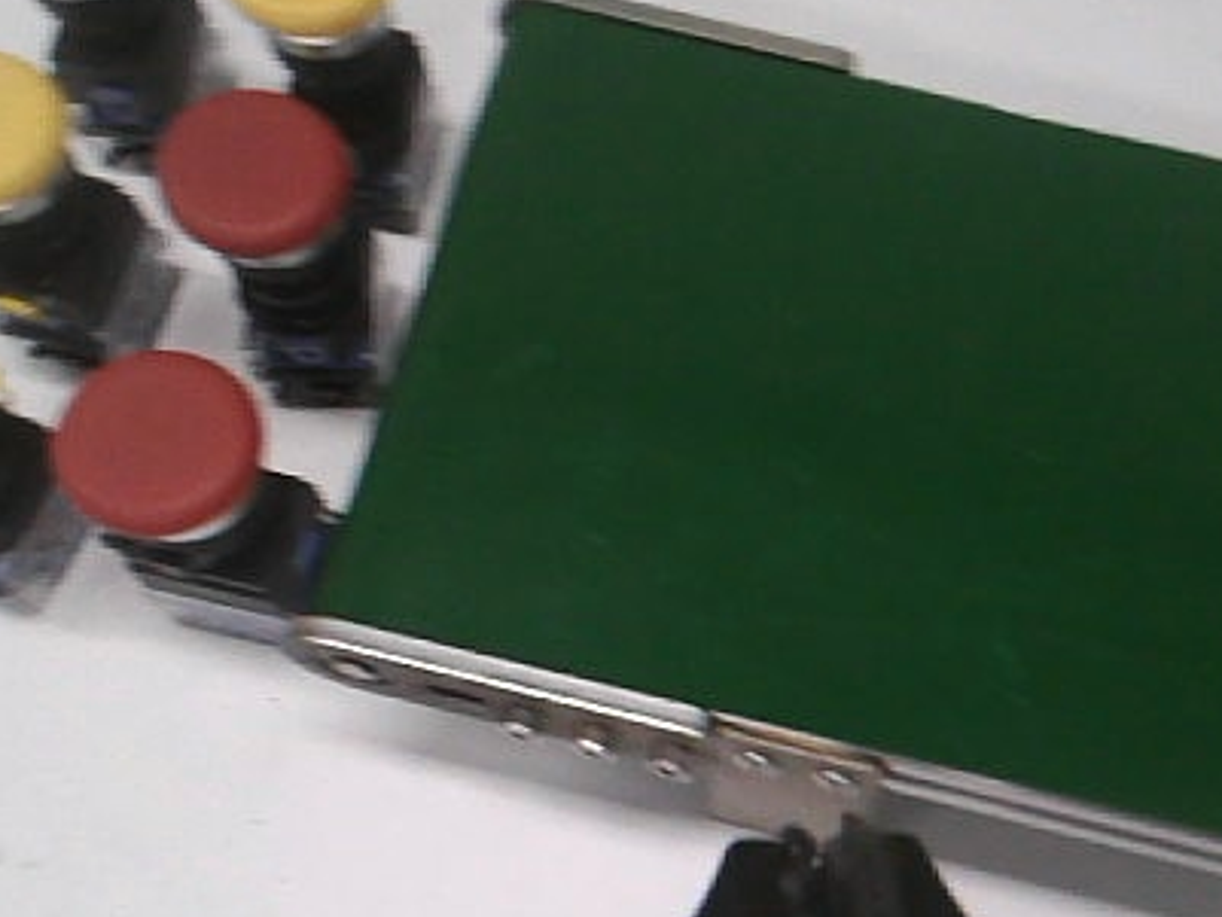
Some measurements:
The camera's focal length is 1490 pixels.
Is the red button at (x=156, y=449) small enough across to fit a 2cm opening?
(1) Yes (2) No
(2) No
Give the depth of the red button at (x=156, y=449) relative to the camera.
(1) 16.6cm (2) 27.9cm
(2) 27.9cm
